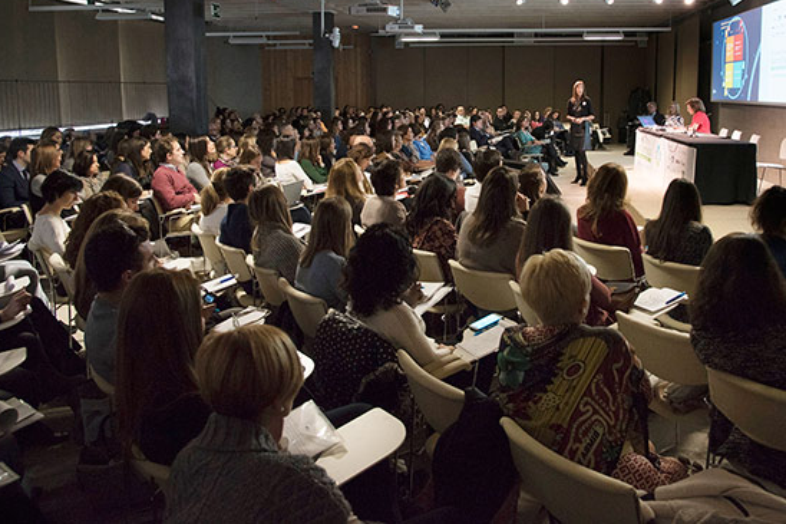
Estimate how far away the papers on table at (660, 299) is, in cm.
318.6
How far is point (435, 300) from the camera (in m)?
3.333
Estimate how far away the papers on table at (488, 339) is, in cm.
265.6
